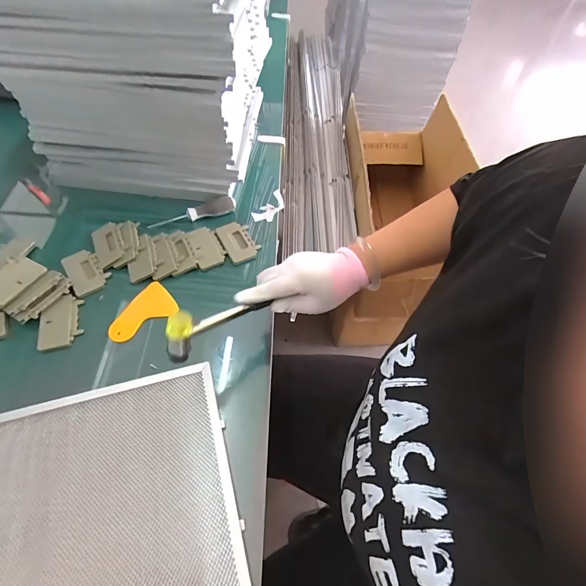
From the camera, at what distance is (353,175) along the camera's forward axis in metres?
0.964

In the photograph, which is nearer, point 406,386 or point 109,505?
point 406,386

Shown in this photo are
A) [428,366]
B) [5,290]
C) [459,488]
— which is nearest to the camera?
[459,488]

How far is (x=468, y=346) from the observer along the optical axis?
25.2 centimetres

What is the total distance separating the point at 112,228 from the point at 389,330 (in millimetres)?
1003

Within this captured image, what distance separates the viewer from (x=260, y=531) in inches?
15.49

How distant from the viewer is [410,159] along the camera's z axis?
43.05 inches

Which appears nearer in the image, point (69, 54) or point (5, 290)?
point (69, 54)

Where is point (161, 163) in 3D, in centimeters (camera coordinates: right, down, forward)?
(-22.6, -22.3, 59.6)

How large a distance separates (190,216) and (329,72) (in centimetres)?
97.6

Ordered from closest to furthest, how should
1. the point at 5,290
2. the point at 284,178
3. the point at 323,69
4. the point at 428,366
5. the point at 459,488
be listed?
1. the point at 459,488
2. the point at 428,366
3. the point at 5,290
4. the point at 284,178
5. the point at 323,69

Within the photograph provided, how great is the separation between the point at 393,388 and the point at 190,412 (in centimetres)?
27.9

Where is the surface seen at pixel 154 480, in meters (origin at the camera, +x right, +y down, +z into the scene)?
(-0.162, 0.219, 0.405)

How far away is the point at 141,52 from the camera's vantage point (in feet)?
1.418

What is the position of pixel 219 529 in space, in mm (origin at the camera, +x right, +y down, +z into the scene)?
(-81, 258, 377)

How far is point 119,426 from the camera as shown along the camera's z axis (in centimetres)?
42.9

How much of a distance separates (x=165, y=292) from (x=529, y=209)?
1.561 ft

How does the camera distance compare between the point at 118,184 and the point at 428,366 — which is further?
the point at 118,184

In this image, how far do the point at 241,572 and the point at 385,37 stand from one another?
58.99 inches

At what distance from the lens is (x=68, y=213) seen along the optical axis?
693 millimetres

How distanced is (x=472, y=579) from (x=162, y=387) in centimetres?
37.7

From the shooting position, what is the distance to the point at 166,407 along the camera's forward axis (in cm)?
44.5

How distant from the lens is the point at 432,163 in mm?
1109
